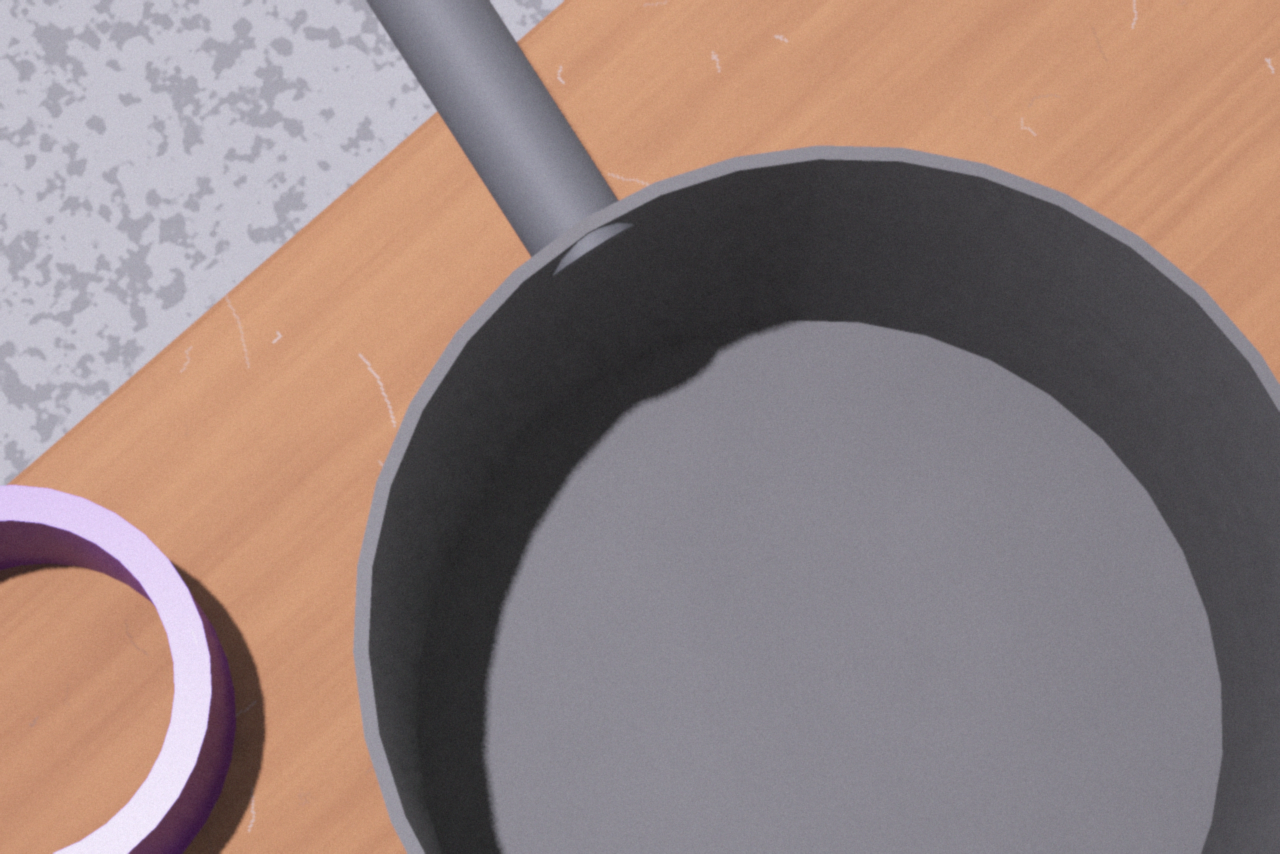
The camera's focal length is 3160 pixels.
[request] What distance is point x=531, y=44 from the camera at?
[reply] 78.0 cm
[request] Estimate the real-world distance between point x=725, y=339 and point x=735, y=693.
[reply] 8.6 cm
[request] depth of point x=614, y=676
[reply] 73.8 cm
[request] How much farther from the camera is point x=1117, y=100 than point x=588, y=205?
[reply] 12.8 cm
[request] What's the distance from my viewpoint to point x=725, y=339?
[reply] 75.8 cm
